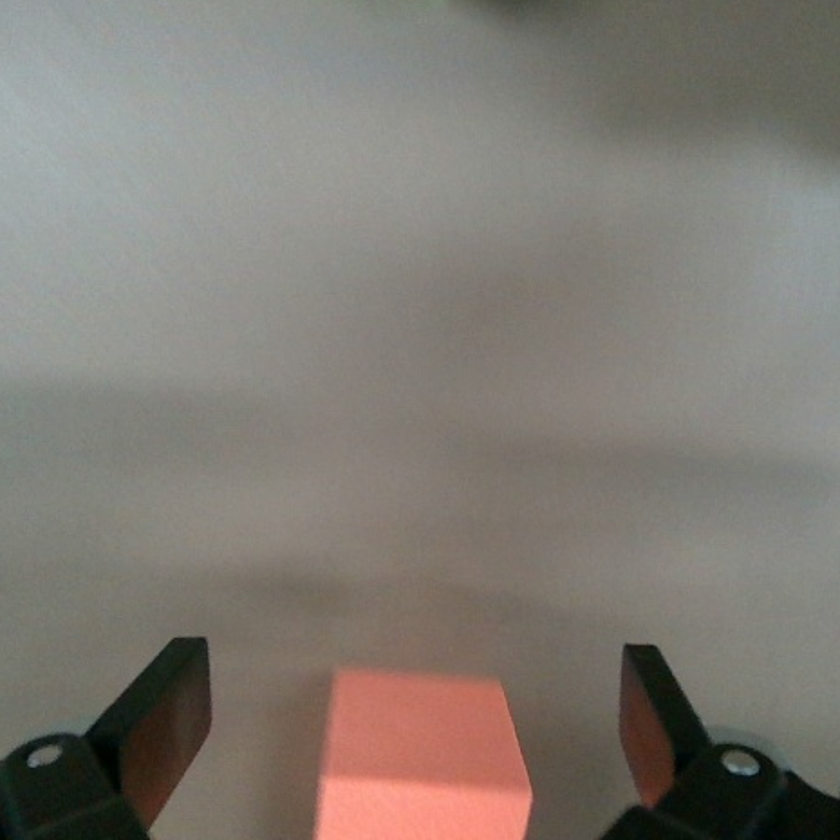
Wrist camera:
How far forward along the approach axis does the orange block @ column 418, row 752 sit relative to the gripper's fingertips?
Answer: Approximately 3.1 cm.
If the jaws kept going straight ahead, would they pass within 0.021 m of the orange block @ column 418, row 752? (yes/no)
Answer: No.
